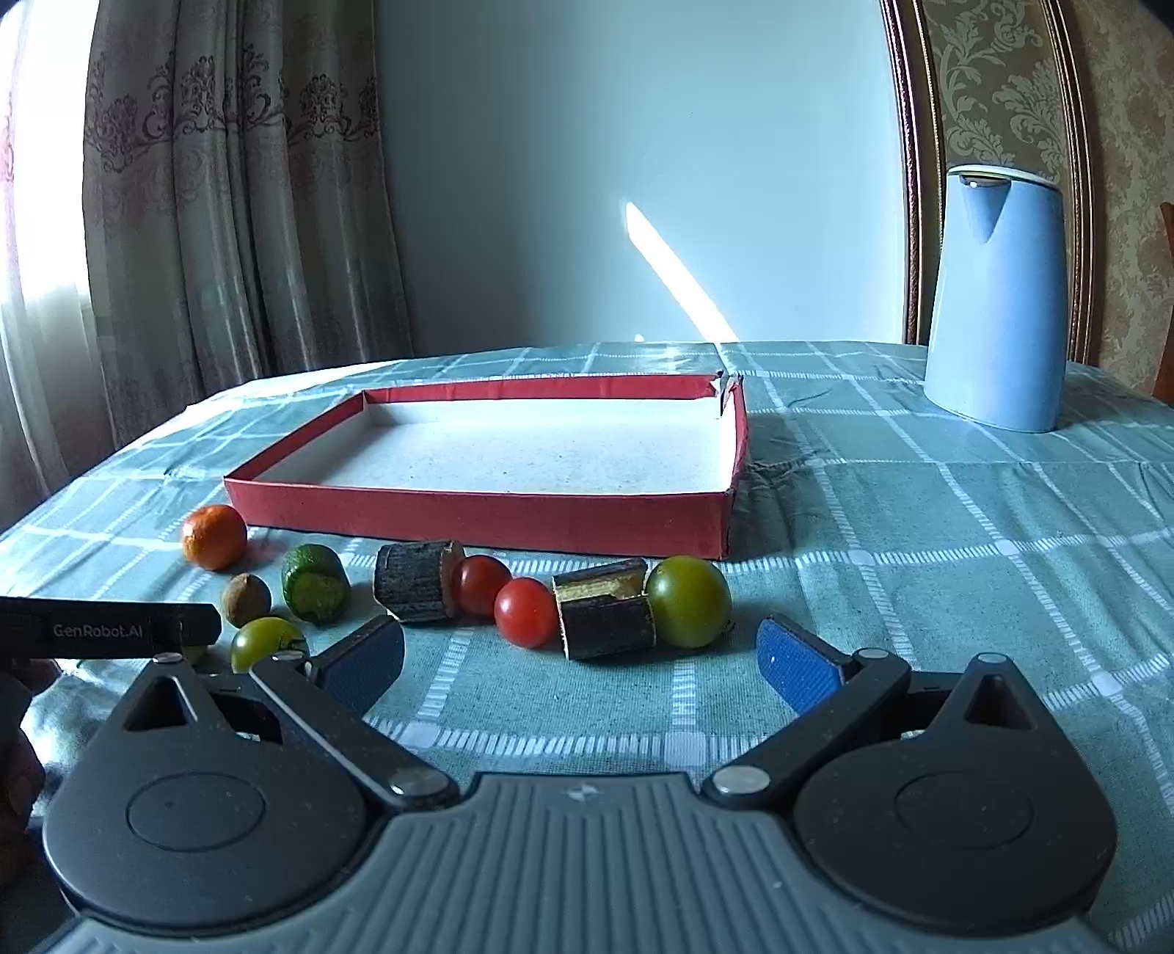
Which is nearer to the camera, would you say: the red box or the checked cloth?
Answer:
checked cloth
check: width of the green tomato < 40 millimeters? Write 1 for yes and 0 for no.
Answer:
1
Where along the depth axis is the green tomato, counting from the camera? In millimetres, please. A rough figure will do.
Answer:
190
